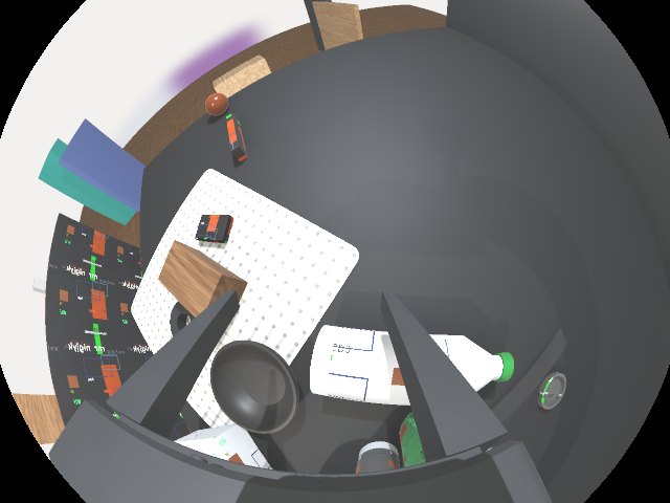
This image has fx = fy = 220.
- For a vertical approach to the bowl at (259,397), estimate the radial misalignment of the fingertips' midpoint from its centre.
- 128 millimeters
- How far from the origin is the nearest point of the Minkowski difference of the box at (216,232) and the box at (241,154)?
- 107 millimeters
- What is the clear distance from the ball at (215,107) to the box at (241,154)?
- 73 millimeters
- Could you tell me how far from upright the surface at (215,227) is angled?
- 90°
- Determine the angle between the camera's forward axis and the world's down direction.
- 19°
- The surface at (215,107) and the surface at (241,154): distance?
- 197 millimeters
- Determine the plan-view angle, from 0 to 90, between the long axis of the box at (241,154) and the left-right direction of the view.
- 66°
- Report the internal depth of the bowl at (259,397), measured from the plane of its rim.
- 32 millimeters
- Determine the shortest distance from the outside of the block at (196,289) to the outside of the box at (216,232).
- 15 millimeters
